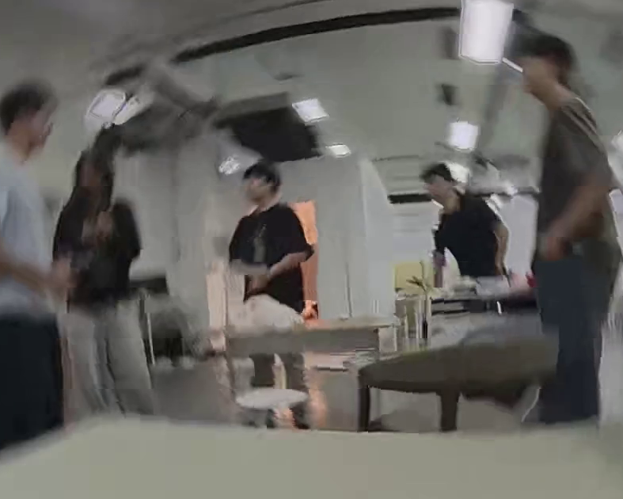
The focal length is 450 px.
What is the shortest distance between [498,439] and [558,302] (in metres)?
0.737

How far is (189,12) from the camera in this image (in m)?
6.301

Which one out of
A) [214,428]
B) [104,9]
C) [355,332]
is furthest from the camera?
[104,9]

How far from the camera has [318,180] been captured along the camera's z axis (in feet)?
24.070

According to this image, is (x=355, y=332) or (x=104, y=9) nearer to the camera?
(x=355, y=332)

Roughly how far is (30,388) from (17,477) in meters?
0.773

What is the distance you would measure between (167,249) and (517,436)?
6.828m

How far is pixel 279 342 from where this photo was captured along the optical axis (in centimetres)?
208.4

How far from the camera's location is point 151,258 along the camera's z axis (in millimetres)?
6779

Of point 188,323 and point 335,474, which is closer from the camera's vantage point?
point 335,474

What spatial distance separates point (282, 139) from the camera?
659.3 centimetres

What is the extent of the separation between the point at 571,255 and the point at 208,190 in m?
6.291

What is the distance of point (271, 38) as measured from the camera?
4.840 meters

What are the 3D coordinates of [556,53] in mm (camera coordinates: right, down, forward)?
(883, -788, 1448)

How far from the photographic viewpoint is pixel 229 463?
2.517ft

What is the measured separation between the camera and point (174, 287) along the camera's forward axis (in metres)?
6.881

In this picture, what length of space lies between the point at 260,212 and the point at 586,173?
1.898 meters

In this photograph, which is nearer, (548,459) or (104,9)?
(548,459)

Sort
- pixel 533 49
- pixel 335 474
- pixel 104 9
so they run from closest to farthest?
pixel 335 474, pixel 533 49, pixel 104 9

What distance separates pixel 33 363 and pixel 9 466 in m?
0.722

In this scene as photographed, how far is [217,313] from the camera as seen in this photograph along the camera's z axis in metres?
6.972

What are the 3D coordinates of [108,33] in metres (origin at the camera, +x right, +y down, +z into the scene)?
(-3.319, -3.611, 6.479)

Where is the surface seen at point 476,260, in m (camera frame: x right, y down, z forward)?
(1.064, 0.053, 2.789)
